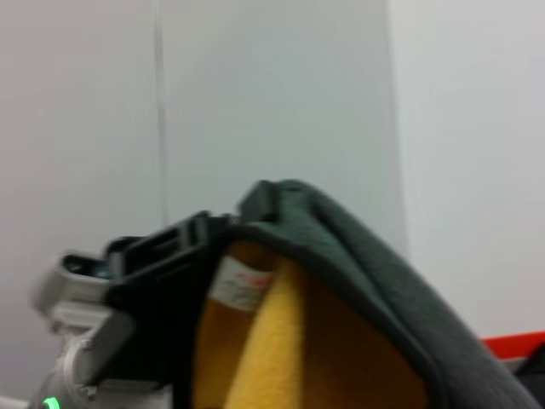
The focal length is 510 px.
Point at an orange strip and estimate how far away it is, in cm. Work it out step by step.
Position in the image: (521, 345)
Edge pixels: (514, 335), (516, 357)
Span in pixels = sqrt((516 - 514)**2 + (357 - 335)**2) = 22 px
Physical span ~ 2.2 cm
Distance = focal length * physical span / span in pixels = 510 * 2.2 / 22 = 51.0 cm
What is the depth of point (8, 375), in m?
0.603
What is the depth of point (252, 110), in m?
0.779
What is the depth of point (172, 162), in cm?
72.1
